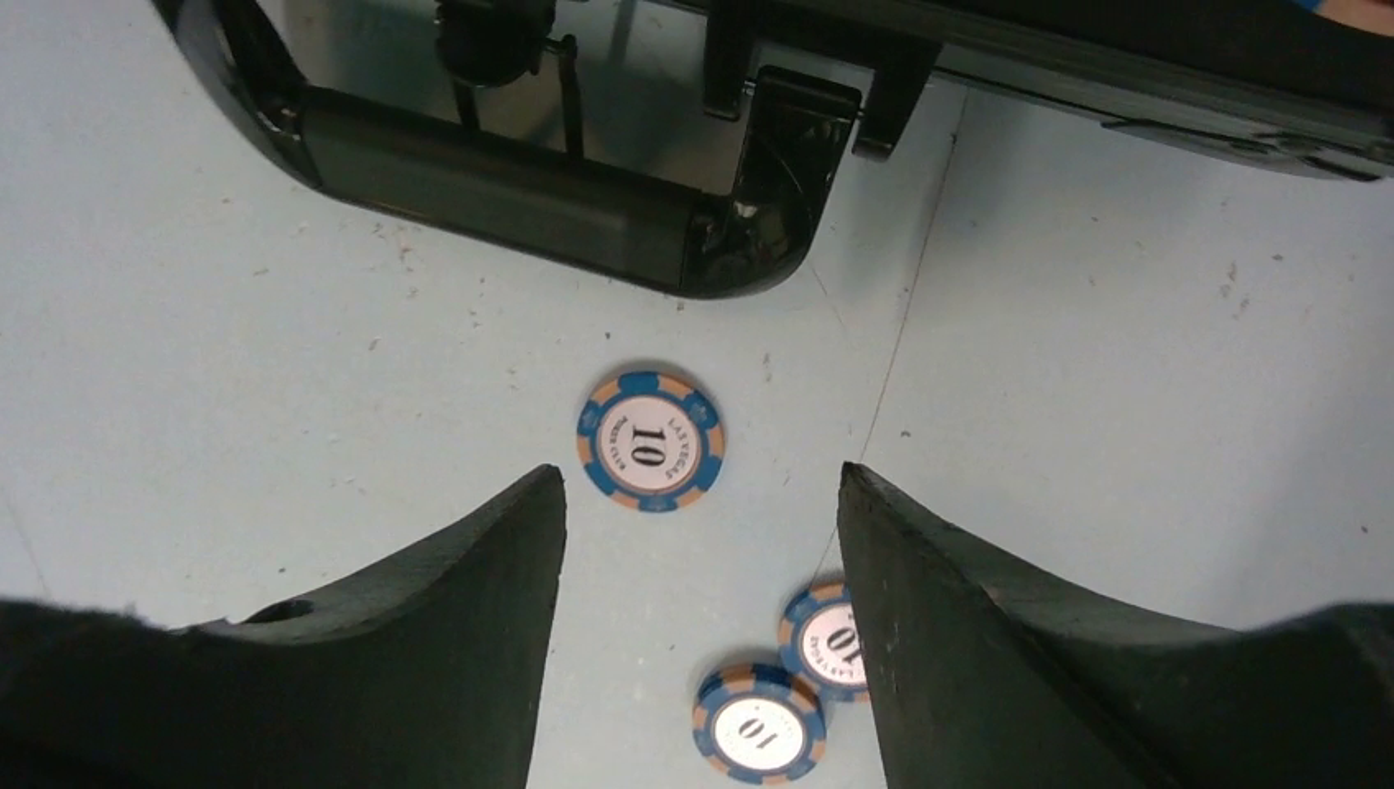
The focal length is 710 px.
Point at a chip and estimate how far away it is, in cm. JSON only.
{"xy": [651, 436], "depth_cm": 19.0}
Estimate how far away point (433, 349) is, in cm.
19.2
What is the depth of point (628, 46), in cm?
16.1
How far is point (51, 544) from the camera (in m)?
0.237
